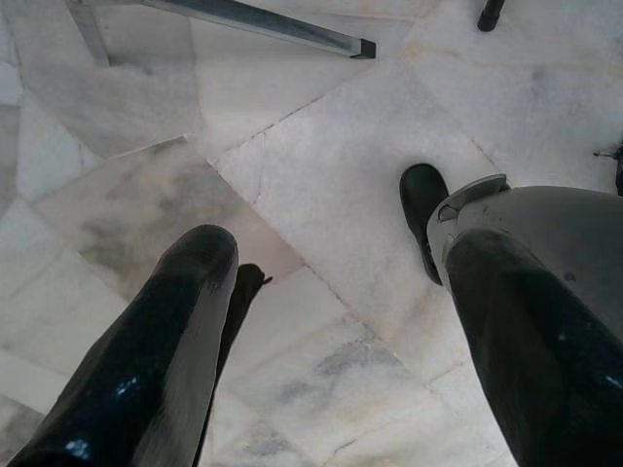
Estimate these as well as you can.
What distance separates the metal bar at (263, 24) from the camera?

15.7 in.

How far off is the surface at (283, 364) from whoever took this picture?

27.0 in.

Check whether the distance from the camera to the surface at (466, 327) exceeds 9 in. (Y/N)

N.

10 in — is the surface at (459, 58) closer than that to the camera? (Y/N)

N.

